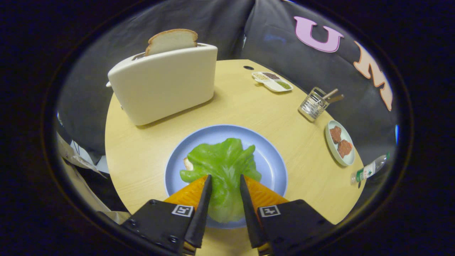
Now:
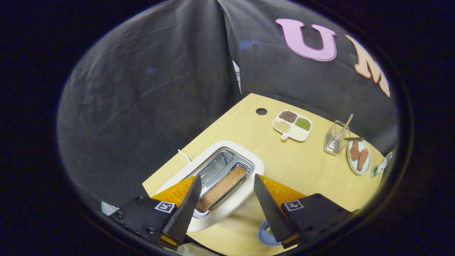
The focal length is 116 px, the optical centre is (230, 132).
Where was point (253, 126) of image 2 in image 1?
[235, 70]
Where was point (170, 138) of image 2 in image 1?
hidden
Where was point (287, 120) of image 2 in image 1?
[268, 76]
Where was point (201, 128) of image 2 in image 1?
hidden
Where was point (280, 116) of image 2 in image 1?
[263, 72]
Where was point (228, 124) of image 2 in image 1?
hidden
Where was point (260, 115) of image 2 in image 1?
[246, 68]
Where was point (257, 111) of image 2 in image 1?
[245, 66]
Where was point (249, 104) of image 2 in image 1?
[241, 62]
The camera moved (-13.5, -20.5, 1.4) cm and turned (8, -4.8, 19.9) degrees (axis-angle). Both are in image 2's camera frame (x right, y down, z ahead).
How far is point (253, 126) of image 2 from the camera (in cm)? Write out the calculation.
Same point in image 1: (235, 70)
Lens distortion: too large to triangulate
Estimated depth ≈ 47.9 cm
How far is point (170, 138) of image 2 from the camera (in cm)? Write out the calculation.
Same point in image 1: hidden, so can't triangulate
Estimated depth ≈ 61.8 cm
